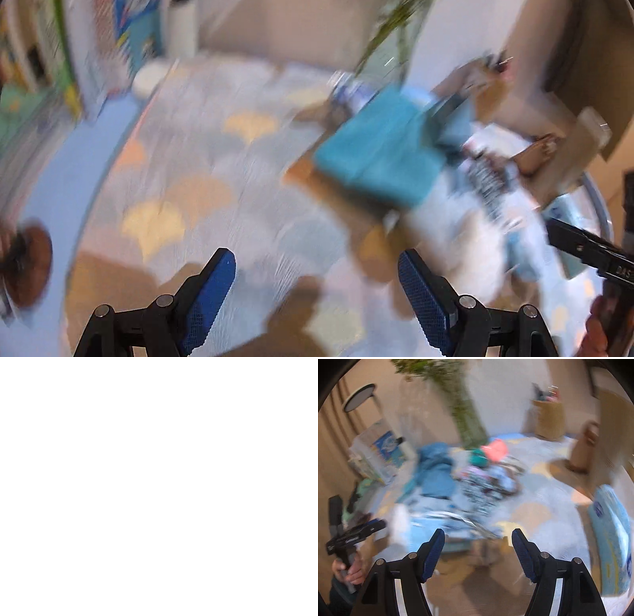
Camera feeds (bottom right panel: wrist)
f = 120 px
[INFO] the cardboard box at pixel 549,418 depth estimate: 21 centimeters.
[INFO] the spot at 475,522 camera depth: 17 centimeters.
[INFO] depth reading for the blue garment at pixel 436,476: 20 centimeters.
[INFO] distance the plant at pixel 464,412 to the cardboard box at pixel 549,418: 24 centimeters.
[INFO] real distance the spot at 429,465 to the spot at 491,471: 11 centimeters.
